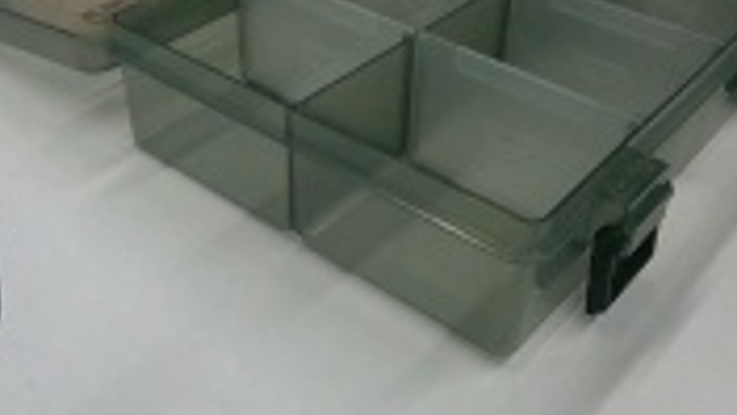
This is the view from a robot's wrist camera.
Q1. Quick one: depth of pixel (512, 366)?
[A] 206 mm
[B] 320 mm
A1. [A] 206 mm

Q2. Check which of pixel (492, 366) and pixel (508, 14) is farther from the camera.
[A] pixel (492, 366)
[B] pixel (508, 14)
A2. [B] pixel (508, 14)

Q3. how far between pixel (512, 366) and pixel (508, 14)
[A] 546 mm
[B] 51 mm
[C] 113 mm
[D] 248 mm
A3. [C] 113 mm

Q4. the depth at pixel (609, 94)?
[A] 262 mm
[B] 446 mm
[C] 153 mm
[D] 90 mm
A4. [A] 262 mm

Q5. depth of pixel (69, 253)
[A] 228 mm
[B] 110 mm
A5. [A] 228 mm

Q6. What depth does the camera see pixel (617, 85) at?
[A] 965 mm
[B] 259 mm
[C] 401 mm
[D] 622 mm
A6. [B] 259 mm

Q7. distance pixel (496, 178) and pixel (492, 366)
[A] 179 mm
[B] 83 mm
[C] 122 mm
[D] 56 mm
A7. [D] 56 mm

